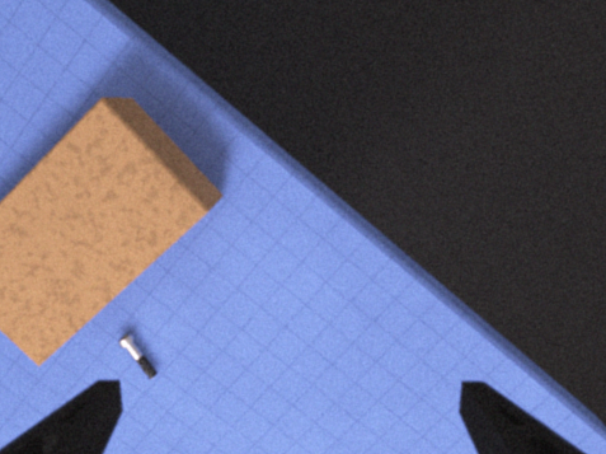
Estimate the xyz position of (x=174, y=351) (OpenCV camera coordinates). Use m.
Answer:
(-0.049, 0.047, 0.191)

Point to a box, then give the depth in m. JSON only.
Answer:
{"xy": [79, 228], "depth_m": 0.152}

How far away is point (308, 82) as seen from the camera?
3.065ft

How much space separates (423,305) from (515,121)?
866mm

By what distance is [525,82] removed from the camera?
0.931 metres

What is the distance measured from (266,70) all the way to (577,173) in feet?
2.009

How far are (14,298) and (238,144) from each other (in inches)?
3.42

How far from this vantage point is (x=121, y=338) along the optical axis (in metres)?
0.187

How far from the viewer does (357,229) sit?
0.588 ft

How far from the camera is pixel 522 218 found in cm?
99.1

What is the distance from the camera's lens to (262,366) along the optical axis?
19.2 cm

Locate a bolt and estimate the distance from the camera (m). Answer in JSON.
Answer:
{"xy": [137, 355], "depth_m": 0.186}

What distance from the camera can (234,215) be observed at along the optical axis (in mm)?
178

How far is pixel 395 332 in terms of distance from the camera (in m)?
0.188

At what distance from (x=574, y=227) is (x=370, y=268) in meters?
0.952

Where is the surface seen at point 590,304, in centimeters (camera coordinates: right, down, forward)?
(57.0, 15.4, 103.1)
